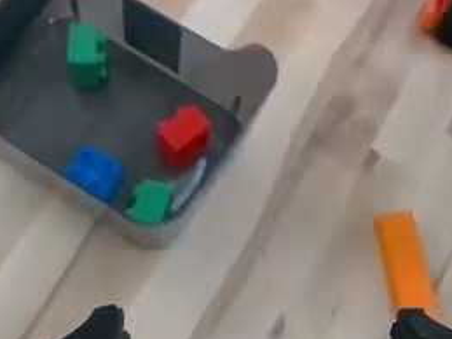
Check whether the width of the red cube at pixel column 184, row 131 is under 70 mm.
yep
Depth estimate for the red cube at pixel column 184, row 131, please.
378 mm
distance from camera to the orange block at pixel column 398, row 235?
391 mm
